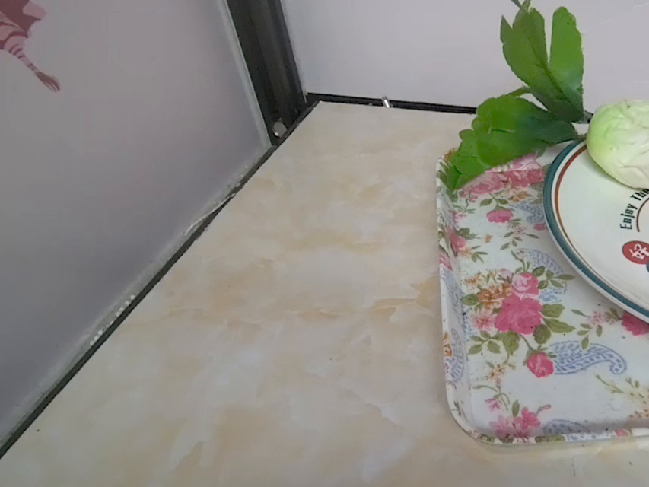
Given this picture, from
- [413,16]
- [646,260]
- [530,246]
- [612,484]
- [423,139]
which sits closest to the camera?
[612,484]

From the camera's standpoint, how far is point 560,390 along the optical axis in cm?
19.6

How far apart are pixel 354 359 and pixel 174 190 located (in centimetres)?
23.2

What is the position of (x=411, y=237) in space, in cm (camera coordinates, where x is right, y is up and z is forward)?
(5.1, 0.4, 29.9)

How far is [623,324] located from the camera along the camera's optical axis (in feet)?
0.70

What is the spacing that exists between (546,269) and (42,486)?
234 mm

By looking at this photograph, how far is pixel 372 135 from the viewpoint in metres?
0.40

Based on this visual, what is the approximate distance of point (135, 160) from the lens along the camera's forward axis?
39.8 cm

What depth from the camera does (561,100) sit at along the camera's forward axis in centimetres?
28.8

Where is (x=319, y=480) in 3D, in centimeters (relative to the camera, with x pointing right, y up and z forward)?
(-0.2, -8.5, 19.8)

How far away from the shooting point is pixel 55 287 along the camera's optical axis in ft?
1.14

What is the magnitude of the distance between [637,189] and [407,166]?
6.05 inches

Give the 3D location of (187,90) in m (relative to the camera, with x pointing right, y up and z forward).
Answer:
(-0.092, 0.102, 0.438)

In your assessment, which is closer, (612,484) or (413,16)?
(612,484)

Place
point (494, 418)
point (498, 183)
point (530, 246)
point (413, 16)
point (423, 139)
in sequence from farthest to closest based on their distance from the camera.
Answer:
point (413, 16)
point (423, 139)
point (498, 183)
point (530, 246)
point (494, 418)

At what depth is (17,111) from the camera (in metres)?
0.34

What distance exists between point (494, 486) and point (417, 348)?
0.239 ft

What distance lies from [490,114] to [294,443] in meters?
0.21

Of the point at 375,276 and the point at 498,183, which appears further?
the point at 498,183

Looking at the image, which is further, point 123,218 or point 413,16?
point 413,16

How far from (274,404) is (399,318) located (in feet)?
0.22

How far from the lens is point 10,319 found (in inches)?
12.87

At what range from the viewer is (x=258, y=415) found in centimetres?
22.8
